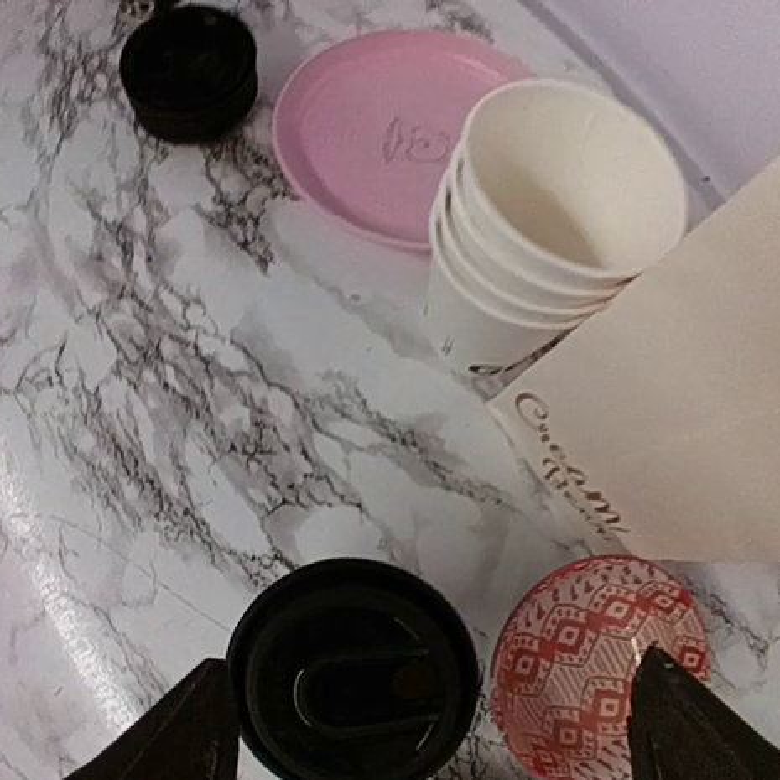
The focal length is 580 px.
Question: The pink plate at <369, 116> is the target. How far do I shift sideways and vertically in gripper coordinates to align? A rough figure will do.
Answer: 4 cm left / 10 cm up

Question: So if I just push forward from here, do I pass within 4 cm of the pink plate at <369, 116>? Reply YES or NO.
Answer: NO

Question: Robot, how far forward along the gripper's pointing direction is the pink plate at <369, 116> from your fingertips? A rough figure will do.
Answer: 36 cm

